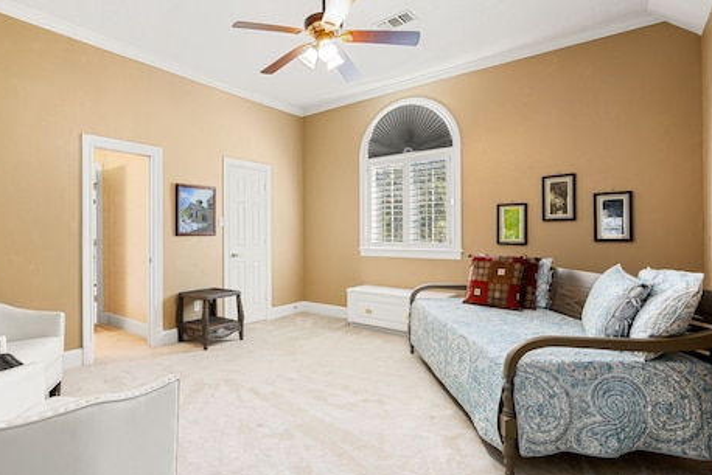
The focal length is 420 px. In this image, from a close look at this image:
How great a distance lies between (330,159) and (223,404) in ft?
12.7

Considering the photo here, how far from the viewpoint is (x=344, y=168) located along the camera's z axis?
584 cm

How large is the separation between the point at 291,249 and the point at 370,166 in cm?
163

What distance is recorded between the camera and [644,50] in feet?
12.9

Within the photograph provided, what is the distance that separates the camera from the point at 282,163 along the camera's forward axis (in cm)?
589

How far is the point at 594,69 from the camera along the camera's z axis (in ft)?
13.6

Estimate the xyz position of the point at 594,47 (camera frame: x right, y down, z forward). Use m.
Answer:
(2.13, -1.73, 4.15)

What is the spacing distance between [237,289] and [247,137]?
6.45 ft

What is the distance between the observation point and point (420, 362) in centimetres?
395

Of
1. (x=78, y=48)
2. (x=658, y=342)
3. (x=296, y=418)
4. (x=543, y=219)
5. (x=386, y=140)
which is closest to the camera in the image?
(x=658, y=342)

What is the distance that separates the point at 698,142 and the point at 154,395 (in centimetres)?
437

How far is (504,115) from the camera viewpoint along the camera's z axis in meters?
4.64

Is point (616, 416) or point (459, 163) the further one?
point (459, 163)

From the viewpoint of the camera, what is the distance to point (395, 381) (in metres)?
3.46

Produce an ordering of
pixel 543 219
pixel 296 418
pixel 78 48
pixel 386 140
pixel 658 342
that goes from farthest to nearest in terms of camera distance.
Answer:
pixel 386 140
pixel 543 219
pixel 78 48
pixel 296 418
pixel 658 342

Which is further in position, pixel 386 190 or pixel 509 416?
pixel 386 190

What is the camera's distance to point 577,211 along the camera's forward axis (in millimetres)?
4264

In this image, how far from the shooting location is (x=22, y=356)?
2.30m

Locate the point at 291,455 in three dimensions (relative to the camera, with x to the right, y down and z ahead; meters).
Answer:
(-0.36, 1.17, 2.26)

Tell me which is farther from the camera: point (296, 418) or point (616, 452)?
point (296, 418)

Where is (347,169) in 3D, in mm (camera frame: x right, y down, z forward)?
(-154, -923, 5803)

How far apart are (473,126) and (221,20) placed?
2825 mm

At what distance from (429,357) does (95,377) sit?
274 cm
